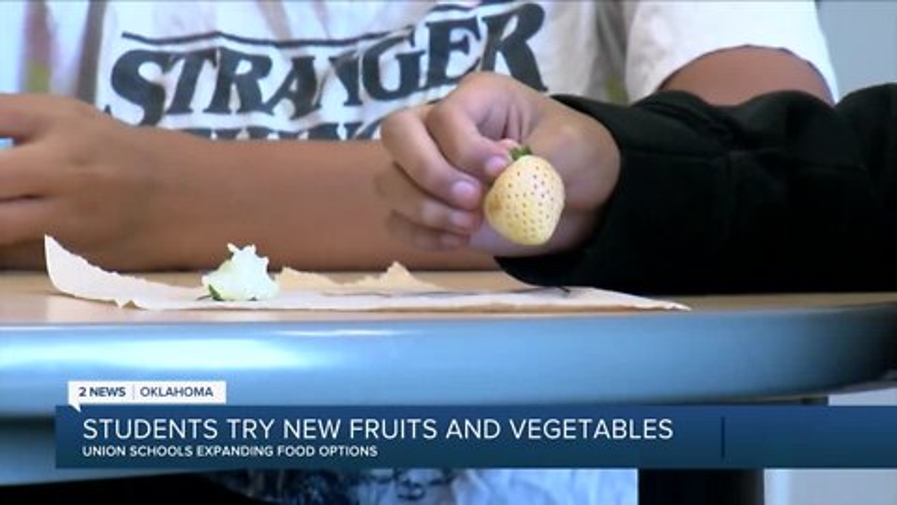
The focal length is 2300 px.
the white strawberry at column 526, row 199 grasp width:
2.8 cm
sensor-to-white strawberry at column 526, row 199 distance:
83.1 cm
object length the crumpled napkin:
24.9 cm
3D dist the crumpled napkin at column 337, row 292 to the white strawberry at column 526, row 199:
11.8 cm
